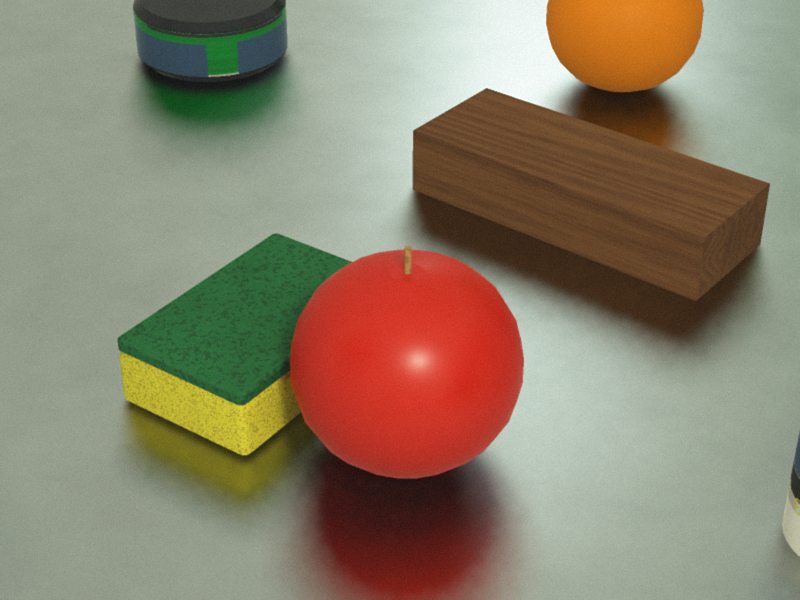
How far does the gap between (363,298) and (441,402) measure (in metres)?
0.04

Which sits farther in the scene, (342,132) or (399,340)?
(342,132)

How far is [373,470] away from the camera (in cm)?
52.8

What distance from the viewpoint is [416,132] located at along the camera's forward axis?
710mm

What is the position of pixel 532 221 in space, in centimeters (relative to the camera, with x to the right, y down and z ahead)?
(6.1, -3.6, 68.8)

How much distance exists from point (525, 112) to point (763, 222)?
0.13 meters

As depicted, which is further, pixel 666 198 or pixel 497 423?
pixel 666 198

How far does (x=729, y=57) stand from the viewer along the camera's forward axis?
857 millimetres

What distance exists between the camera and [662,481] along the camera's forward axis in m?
0.55

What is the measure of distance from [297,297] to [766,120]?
0.32m

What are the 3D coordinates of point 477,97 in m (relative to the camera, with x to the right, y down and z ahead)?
(0.038, -0.100, 0.740)

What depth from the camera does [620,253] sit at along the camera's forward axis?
2.175 feet

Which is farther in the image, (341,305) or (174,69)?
(174,69)

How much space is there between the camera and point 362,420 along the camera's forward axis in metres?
0.51

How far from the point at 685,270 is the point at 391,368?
0.633 feet

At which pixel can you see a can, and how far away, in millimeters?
(210, 37), 808 millimeters

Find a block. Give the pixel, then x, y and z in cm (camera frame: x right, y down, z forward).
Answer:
(591,190), at (8.4, -4.8, 66.3)

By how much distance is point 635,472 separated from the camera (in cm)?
55.3

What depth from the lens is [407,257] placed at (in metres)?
0.52
